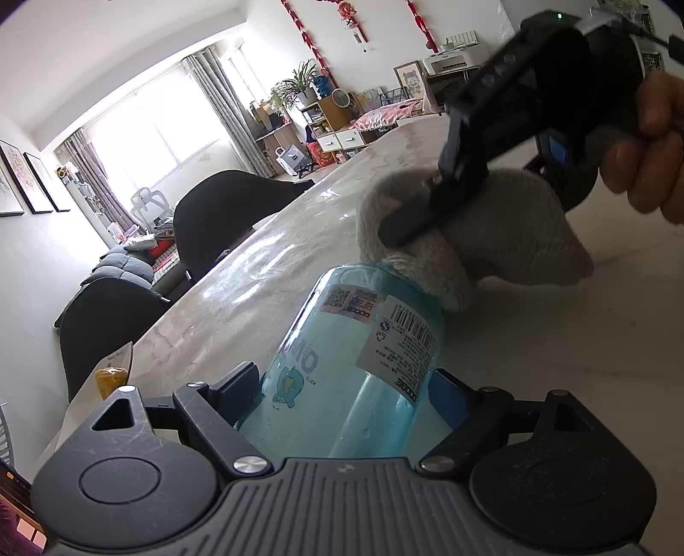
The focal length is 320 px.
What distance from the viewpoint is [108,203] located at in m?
3.328

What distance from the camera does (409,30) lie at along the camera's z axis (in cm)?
184.7

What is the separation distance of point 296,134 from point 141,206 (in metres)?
2.190

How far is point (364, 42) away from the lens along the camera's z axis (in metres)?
2.202

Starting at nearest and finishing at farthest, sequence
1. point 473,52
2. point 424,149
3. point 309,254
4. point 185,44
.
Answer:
1. point 309,254
2. point 424,149
3. point 473,52
4. point 185,44

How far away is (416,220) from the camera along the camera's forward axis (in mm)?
137

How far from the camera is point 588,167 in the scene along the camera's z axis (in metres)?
0.114

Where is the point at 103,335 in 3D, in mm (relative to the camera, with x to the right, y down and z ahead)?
(-778, 130, 781)

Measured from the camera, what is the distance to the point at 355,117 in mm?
2977

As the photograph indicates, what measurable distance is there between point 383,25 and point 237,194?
218.6 centimetres

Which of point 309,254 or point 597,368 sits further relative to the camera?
point 309,254

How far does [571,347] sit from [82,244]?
10.416 ft

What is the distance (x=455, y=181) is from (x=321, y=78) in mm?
3506

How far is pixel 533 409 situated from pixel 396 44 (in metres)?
2.902

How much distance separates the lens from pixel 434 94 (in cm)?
194.5

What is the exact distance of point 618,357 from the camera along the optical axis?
0.113 meters

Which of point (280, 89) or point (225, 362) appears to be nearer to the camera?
point (225, 362)

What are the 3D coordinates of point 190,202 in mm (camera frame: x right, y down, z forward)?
(-557, -323, 990)

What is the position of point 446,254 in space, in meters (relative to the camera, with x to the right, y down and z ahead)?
(0.044, -0.018, 0.140)

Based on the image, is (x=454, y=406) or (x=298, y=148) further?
(x=298, y=148)

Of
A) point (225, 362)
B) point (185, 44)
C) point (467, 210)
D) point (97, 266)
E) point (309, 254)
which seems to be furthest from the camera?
point (185, 44)

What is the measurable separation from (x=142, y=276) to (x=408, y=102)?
8.436 feet

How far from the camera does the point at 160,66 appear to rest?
8.228 ft
